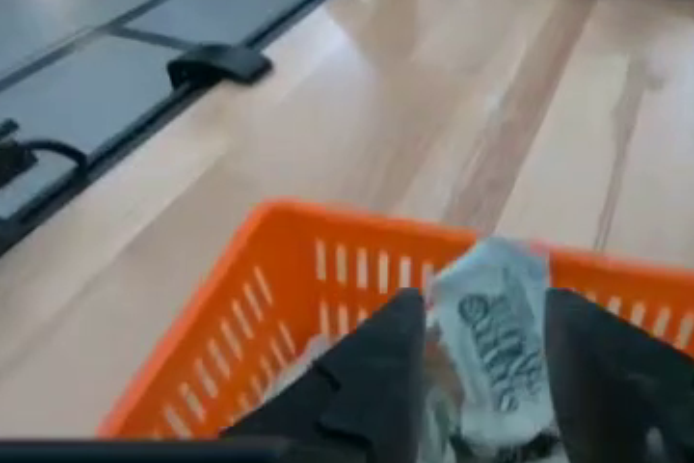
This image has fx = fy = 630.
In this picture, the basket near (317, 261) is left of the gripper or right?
Left
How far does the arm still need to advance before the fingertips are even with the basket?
9 centimeters
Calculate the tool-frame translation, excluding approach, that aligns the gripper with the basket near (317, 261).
4 centimeters left, 3 centimeters down
